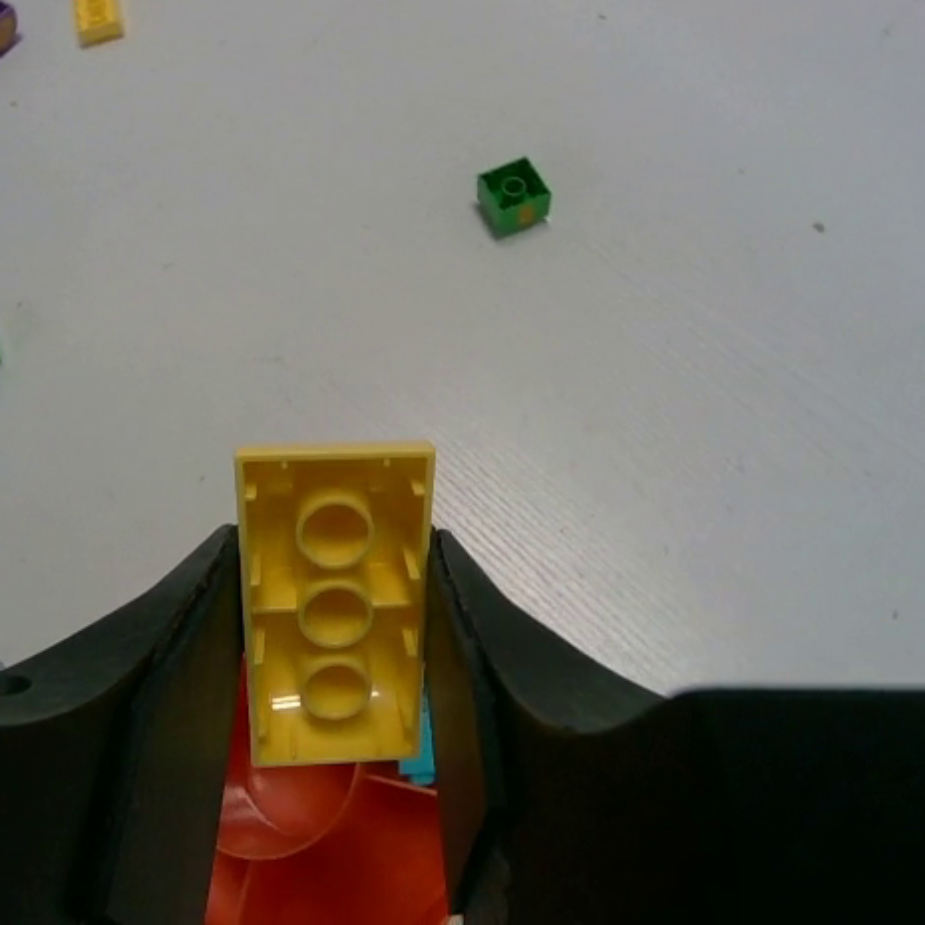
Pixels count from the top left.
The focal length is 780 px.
**Does reaching the green lego at (516, 197) with the camera take a longer move than reaching the yellow lego at (335, 516)? Format: JSON**
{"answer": "yes"}

**Reading the photo row by row from the top, which of the green lego at (516, 197) or the yellow lego at (335, 516) would you reach first? Format: JSON**
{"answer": "the green lego"}

**To start with the leftmost of the two items in the image, which should the arm pick up, the yellow lego at (335, 516) or the green lego at (516, 197)? Format: JSON**
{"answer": "the yellow lego"}

**In pixel coordinates with the origin at the top-left and y increasing downward, which has the smaller y value: the yellow lego at (335, 516) or the green lego at (516, 197)? Format: JSON**
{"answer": "the green lego"}

**If this photo were rotated 180 degrees, which side of the yellow lego at (335, 516) would the green lego at (516, 197) be on: left or right? Format: JSON**
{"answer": "left"}

